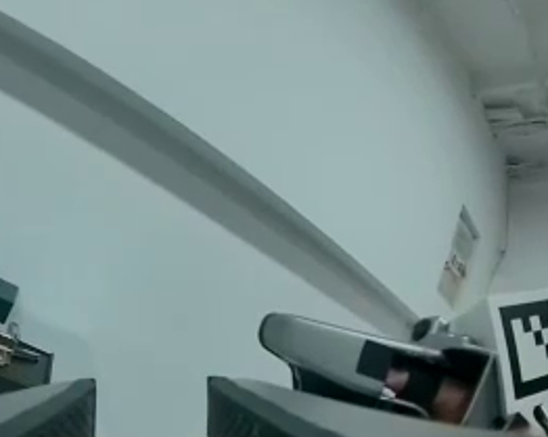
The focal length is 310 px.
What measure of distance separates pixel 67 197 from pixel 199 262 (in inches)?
19.38

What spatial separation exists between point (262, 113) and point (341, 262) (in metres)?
0.75

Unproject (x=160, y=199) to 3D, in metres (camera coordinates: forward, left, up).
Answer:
(0.959, 0.356, 0.063)

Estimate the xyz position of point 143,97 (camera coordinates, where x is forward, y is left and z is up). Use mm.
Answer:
(769, 332, 335)

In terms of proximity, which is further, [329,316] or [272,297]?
[329,316]

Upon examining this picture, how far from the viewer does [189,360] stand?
41.92 inches

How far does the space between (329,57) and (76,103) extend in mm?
936

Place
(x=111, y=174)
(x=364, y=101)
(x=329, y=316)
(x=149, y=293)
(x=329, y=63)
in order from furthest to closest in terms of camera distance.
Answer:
(x=329, y=316)
(x=364, y=101)
(x=329, y=63)
(x=149, y=293)
(x=111, y=174)

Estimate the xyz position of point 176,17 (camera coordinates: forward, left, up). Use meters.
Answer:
(0.815, 0.245, 0.598)

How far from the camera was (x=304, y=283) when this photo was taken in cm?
136.7

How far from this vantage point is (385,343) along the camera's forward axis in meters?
0.17

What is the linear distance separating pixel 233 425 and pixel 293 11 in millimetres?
1291

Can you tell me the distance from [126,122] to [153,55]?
0.23m

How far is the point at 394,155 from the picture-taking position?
4.826ft

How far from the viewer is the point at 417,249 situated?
1653 mm

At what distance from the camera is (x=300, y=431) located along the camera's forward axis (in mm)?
77

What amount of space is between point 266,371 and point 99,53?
1.32 metres

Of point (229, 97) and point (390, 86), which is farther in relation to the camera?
point (390, 86)

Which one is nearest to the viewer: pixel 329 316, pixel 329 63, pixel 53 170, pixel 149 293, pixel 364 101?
pixel 53 170

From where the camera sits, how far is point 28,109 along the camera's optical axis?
2.271 ft

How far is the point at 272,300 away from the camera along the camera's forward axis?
1.27 m

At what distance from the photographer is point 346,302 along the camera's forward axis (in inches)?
61.06

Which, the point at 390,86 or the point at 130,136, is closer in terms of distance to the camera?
the point at 130,136
